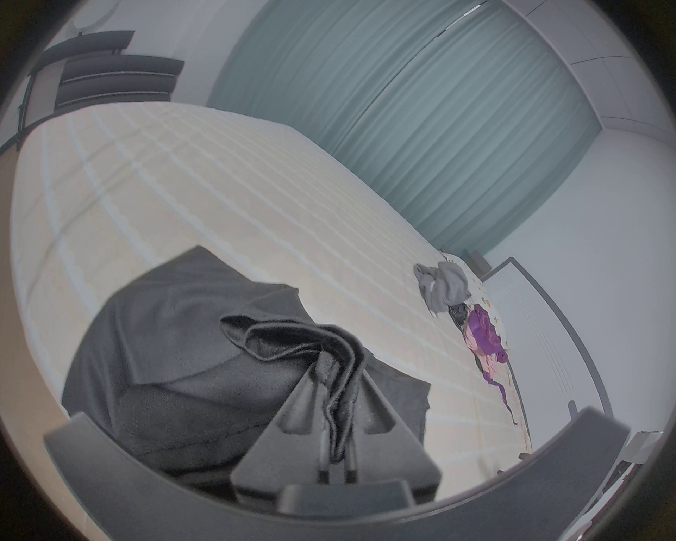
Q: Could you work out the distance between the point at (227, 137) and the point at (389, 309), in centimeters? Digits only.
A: 60.9
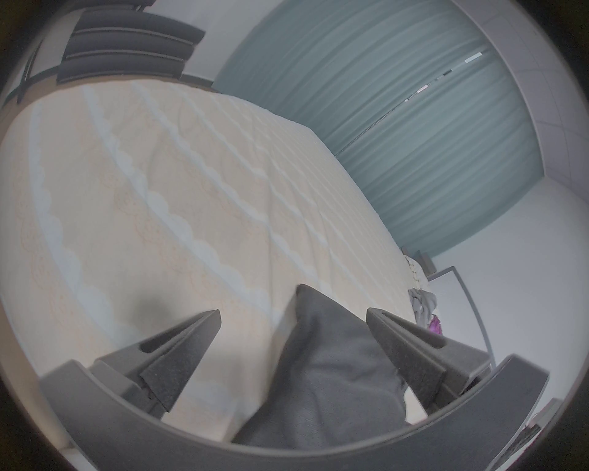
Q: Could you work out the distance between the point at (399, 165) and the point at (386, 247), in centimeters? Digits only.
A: 101.5
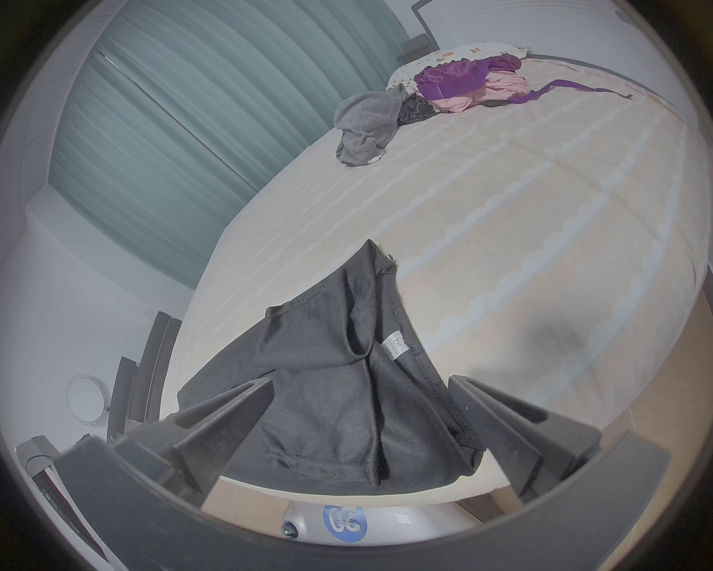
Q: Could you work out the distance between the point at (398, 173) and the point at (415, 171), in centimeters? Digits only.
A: 3.3
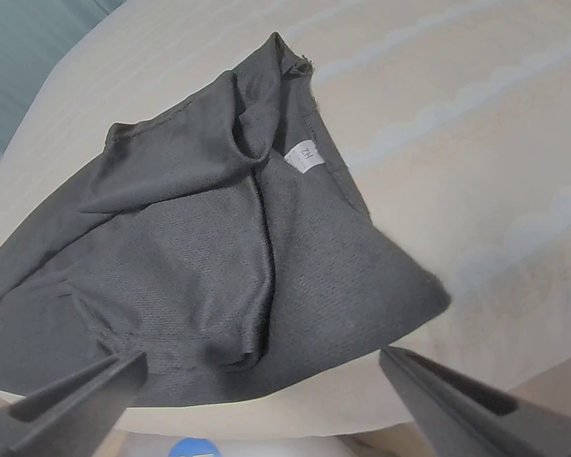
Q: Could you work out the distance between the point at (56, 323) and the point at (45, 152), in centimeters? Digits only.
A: 36.3
